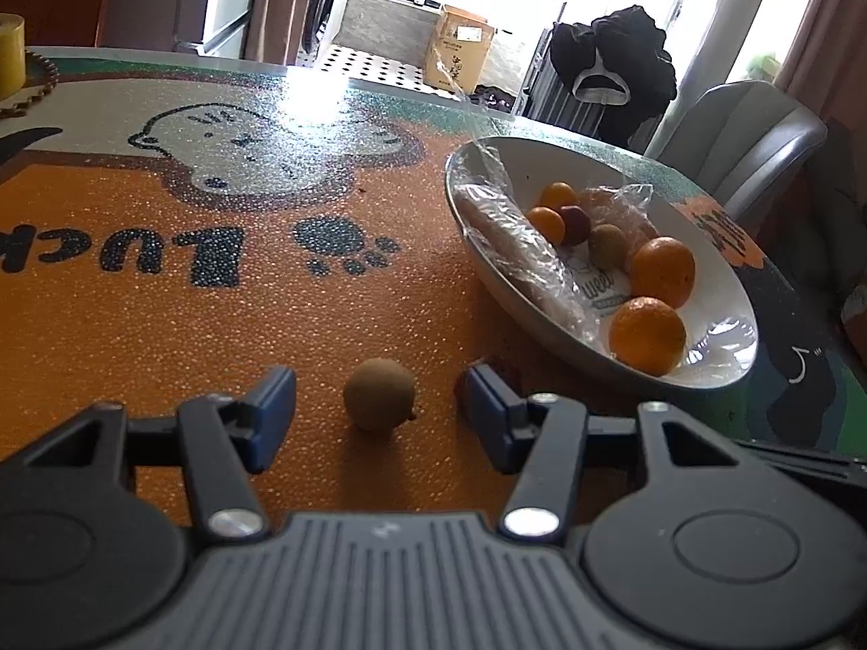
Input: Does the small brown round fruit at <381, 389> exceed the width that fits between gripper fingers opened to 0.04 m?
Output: Nope
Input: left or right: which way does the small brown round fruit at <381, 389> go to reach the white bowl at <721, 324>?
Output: Right
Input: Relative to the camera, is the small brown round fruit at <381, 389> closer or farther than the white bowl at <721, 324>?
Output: Closer
